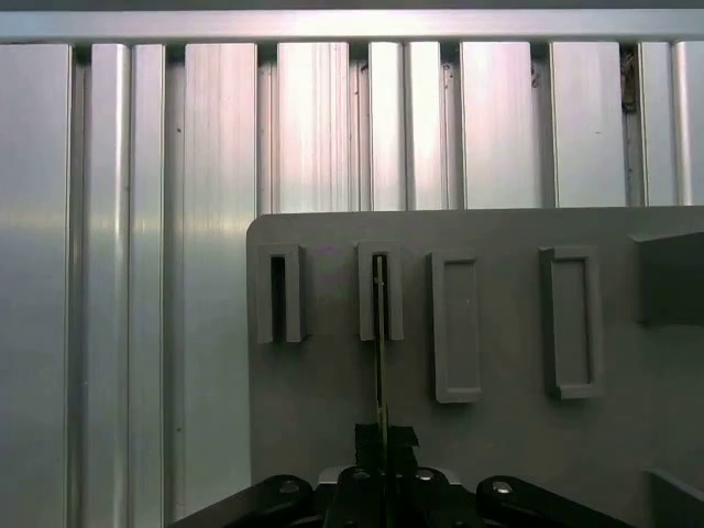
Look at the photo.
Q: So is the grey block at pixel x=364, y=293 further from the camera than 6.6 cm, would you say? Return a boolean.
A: True
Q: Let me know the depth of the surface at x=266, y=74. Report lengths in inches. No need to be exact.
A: Estimated at 8 in.
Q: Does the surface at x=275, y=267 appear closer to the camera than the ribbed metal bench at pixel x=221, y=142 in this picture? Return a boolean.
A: True
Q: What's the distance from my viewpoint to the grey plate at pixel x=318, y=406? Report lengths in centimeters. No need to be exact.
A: It's roughly 17 cm from the lens.
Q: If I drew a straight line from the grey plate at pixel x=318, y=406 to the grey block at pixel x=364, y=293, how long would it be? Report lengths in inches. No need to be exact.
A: I'd say 2 in.
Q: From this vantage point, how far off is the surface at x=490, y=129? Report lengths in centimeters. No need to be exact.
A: 19 cm or so.
